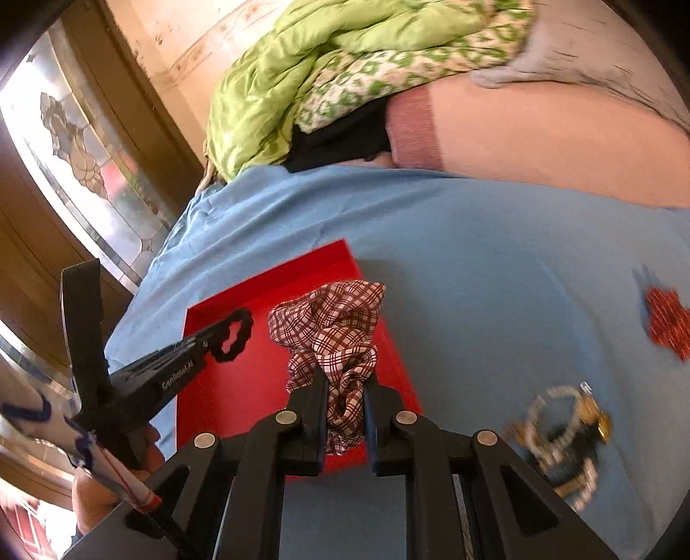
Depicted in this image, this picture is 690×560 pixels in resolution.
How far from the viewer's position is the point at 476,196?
345 mm

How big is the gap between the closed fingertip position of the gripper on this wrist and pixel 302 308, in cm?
4.0

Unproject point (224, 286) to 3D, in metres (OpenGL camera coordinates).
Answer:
(-0.177, 0.017, -0.377)

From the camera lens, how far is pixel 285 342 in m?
0.14

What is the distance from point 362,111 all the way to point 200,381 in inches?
21.29

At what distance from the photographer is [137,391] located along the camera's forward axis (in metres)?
0.10

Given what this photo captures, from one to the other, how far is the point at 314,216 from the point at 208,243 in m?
0.22

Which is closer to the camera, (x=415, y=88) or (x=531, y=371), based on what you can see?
(x=531, y=371)

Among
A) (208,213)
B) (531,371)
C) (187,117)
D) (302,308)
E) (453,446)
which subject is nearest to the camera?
(453,446)

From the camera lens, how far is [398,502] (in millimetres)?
159

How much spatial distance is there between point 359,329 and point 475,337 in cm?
15.6

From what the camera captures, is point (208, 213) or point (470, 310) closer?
point (470, 310)

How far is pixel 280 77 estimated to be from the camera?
41.0 cm

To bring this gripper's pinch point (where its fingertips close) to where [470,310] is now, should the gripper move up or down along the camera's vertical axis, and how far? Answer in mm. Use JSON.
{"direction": "up", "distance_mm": 23}

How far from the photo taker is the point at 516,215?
296 millimetres

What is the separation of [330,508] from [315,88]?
26.81 inches

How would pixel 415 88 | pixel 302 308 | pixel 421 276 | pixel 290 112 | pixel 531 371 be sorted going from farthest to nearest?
1. pixel 290 112
2. pixel 415 88
3. pixel 421 276
4. pixel 531 371
5. pixel 302 308

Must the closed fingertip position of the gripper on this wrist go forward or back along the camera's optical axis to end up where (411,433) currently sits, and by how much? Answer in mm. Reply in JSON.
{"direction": "back", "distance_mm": 62}

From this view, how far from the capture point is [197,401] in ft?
0.84

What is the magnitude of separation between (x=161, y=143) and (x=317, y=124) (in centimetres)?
75.4

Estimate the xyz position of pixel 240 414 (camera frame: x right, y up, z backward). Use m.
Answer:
(-0.105, -0.124, -0.247)

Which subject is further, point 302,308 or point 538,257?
point 538,257

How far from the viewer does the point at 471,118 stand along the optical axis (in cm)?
33.1

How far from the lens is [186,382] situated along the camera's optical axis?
0.13 m

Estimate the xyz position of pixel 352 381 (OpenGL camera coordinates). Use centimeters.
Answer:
(0.5, -3.5, -10.7)

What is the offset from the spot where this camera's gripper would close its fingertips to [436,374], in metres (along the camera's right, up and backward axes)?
(0.085, -0.033, -0.089)

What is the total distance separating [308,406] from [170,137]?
3.857 feet
